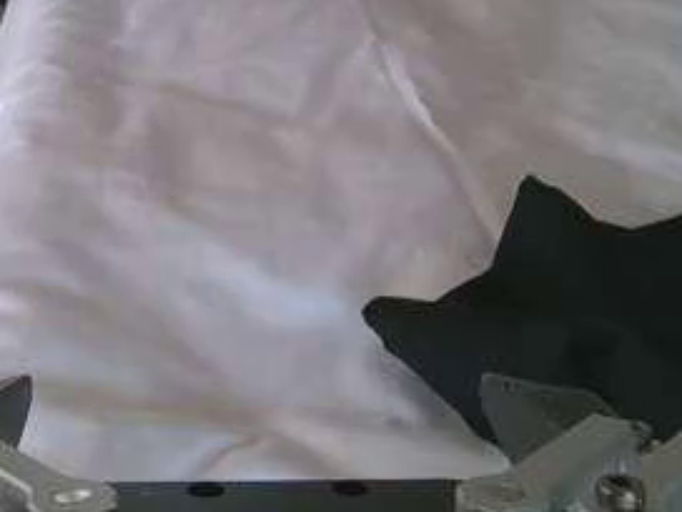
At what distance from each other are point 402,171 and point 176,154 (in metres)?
0.15

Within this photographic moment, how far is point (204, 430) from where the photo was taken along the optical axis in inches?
16.19

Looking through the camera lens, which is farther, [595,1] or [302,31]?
[595,1]

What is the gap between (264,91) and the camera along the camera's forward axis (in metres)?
0.73

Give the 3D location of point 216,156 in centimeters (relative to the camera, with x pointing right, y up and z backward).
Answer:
(-7.9, 6.3, -62.6)

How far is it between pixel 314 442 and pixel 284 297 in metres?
0.10

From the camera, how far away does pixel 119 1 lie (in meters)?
0.95

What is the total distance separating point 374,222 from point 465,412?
154mm

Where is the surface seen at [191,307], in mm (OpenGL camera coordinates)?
(-75, -25, -494)

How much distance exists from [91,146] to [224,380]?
0.25 meters

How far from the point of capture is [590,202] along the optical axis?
590 mm

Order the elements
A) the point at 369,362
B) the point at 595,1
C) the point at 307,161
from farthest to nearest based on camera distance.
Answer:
the point at 595,1, the point at 307,161, the point at 369,362

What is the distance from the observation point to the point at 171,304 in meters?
0.49

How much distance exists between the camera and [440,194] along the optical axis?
571mm

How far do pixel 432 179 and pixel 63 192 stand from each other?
21.8 centimetres

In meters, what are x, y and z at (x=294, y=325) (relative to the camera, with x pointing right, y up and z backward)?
(-0.023, -0.033, -0.483)

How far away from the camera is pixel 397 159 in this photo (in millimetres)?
612

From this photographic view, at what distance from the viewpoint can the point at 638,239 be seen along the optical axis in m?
0.51

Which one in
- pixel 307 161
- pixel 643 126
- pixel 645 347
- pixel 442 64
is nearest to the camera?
pixel 645 347

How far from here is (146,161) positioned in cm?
62.0

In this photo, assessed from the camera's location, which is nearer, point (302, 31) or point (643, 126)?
point (643, 126)

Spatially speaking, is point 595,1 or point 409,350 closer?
point 409,350

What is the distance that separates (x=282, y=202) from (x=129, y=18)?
417 mm
